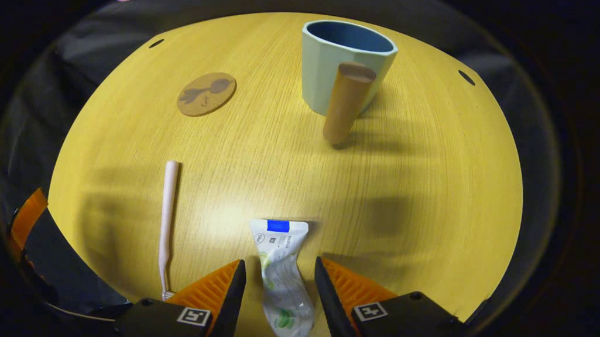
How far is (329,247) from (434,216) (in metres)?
0.12

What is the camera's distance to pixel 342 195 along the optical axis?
0.17 metres

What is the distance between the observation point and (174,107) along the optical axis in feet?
0.69

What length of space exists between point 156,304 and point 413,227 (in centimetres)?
21.7

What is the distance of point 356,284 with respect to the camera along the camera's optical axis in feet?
0.31

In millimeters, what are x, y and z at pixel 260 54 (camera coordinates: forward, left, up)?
(241, 54, 205)

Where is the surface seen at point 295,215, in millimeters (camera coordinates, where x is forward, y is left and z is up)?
(163, 4, -47)

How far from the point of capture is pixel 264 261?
0.13 meters

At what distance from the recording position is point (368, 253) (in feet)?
0.49

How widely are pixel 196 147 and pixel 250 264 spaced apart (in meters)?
0.15

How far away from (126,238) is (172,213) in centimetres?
9.8

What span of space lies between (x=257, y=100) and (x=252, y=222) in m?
0.15

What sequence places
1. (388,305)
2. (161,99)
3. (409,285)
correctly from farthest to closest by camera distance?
(161,99) > (409,285) > (388,305)

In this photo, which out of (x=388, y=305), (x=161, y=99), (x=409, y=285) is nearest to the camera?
(x=388, y=305)

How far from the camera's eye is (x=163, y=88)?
228 millimetres

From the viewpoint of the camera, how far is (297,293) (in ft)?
0.42

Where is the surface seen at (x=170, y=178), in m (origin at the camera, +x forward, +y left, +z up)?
(0.163, 0.135, -0.009)

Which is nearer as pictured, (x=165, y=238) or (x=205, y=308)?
(x=205, y=308)

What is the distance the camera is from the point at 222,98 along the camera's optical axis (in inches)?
8.08

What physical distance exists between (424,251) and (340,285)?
121 millimetres

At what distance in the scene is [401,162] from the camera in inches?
7.11

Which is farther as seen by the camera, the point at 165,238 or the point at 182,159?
the point at 182,159
